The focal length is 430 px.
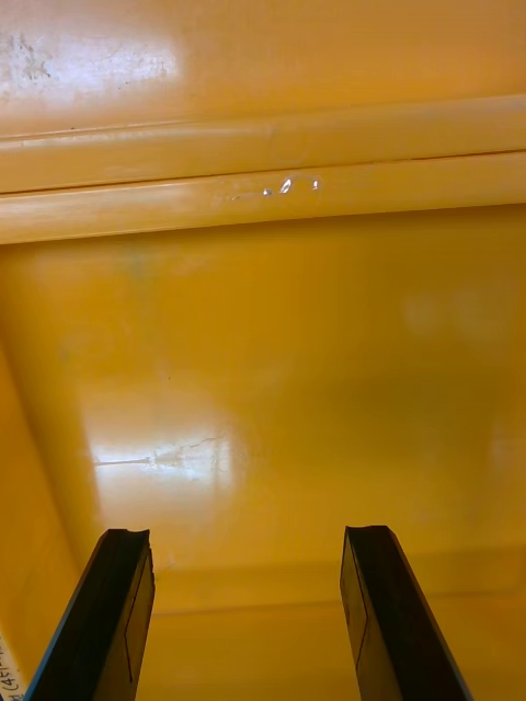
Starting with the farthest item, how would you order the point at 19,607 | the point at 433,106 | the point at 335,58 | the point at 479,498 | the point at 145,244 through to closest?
the point at 479,498 > the point at 19,607 > the point at 145,244 > the point at 335,58 > the point at 433,106

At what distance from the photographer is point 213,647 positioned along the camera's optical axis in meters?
0.282

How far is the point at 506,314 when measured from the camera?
0.217 metres

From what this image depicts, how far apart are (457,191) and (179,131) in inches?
3.41

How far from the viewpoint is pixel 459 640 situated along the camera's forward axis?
0.273m

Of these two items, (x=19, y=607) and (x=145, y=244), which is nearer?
(x=145, y=244)

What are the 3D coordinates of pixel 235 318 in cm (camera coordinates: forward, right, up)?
(21.7, -0.9, 1.1)

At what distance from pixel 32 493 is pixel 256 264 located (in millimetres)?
179

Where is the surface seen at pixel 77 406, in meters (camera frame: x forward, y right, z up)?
(0.237, -0.097, -0.037)

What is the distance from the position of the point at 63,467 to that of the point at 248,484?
0.361ft

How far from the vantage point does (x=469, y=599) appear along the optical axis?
293 millimetres

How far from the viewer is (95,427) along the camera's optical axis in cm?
24.2

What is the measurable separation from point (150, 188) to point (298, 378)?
131 mm

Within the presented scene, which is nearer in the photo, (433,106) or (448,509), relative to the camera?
(433,106)

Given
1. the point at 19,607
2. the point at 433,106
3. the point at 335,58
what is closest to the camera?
the point at 433,106

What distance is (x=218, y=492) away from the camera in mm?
260

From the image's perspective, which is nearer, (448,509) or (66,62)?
(66,62)

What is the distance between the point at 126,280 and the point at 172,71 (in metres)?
0.093

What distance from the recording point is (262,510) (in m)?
0.265

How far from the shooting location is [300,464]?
252mm

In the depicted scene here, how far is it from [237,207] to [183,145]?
0.94 inches

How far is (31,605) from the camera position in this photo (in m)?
0.238

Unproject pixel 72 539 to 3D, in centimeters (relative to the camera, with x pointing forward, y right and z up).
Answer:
(27.5, -11.6, -12.8)
